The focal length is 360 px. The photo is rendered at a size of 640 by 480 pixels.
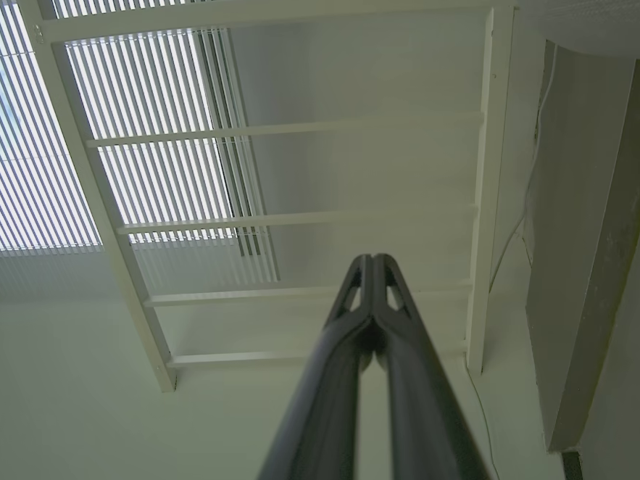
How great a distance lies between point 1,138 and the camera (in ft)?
3.720

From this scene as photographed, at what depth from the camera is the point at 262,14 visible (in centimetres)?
63.2

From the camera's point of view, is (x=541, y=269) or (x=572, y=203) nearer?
(x=572, y=203)

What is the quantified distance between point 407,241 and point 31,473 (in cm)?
124.0

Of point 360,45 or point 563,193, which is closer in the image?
point 563,193

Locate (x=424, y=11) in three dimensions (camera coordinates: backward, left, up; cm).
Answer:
(-59.2, -18.2, 40.2)

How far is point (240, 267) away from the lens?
3.729 ft

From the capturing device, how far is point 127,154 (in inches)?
38.48

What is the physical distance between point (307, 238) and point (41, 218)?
891 millimetres

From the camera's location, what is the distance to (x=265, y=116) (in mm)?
963

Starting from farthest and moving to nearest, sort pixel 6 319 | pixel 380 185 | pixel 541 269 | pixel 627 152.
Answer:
pixel 6 319 > pixel 380 185 > pixel 541 269 > pixel 627 152

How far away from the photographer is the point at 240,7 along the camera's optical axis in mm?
634

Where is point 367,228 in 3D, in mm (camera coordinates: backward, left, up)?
(-1039, -142, 32)

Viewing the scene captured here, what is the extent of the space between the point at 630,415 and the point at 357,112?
91.1 cm

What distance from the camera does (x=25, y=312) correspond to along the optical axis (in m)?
1.277

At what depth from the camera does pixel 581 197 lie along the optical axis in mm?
628

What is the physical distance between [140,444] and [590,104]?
1333 mm

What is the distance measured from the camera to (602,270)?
23.78 inches

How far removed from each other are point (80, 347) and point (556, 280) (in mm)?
1382

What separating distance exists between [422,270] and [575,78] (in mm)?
633

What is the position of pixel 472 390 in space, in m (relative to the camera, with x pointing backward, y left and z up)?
(-0.889, -0.399, -0.398)

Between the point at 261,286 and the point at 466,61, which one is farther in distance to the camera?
the point at 261,286

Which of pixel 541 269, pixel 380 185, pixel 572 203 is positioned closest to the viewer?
pixel 572 203
